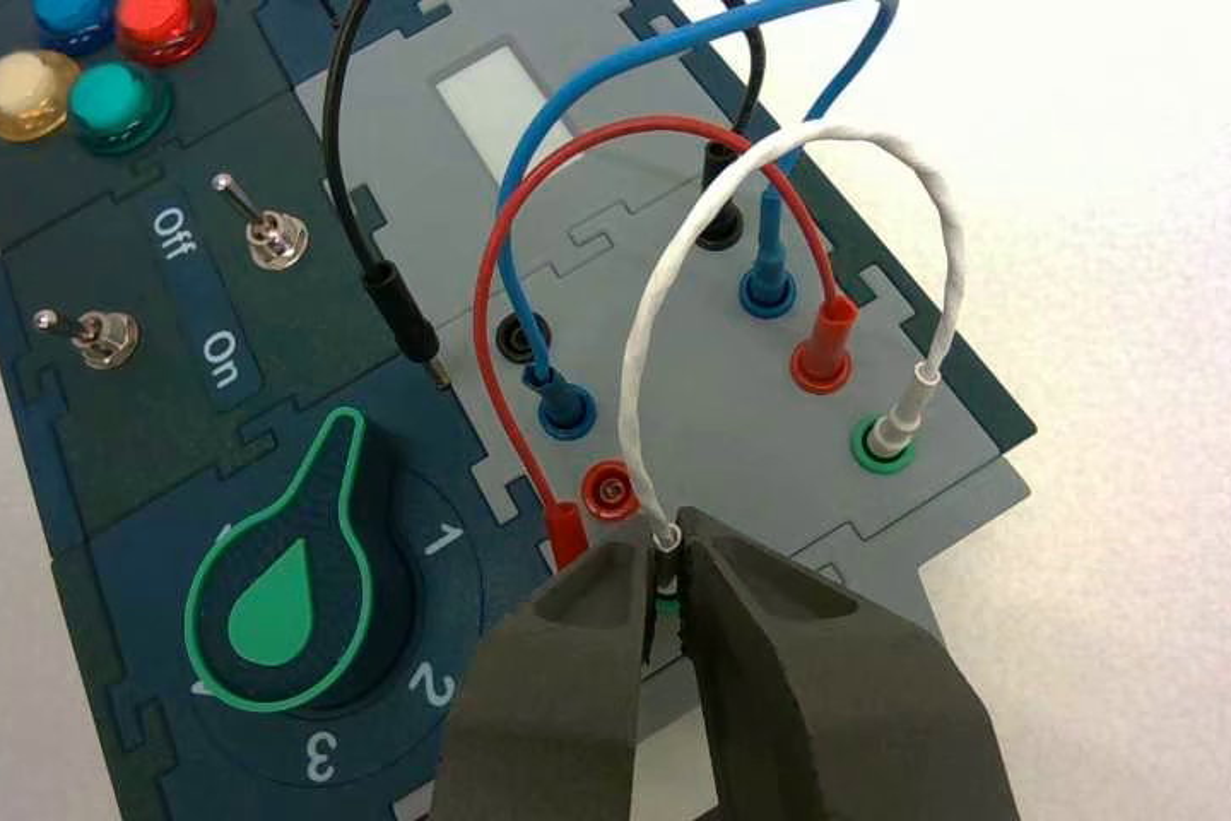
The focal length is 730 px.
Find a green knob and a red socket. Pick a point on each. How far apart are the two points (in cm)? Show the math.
Green knob: pixel (288, 584), depth ≈ 14.7 cm
Red socket: pixel (612, 493), depth ≈ 15.9 cm
Difference across the image ≈ 6.8 cm
Depth difference = 15.9 − 14.7 = 1.2 cm
Distance = √(difference across the image² + depth difference²) = √(6.8² + 1.2²) = 6.9 cm
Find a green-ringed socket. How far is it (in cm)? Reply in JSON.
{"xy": [881, 445], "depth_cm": 15.2}
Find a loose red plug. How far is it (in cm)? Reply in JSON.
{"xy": [566, 529], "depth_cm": 15.2}
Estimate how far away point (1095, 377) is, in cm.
19.3
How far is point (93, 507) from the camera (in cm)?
18.1
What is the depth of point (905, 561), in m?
0.15
